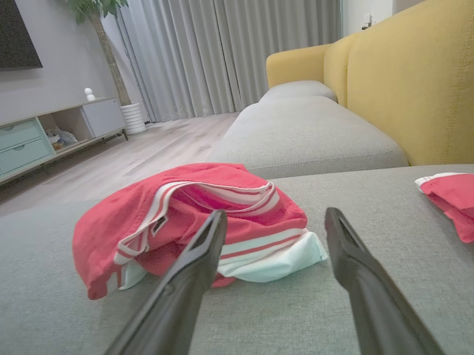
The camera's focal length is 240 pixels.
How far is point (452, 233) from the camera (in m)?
0.25
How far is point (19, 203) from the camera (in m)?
1.54
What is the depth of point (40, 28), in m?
2.13
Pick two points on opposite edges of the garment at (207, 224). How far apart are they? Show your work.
Actual size: about 20.9 cm
Edges: (73, 238), (305, 215)
Size in pixels = sqrt((305 - 73)^2 + (238 - 215)^2) = 233 px
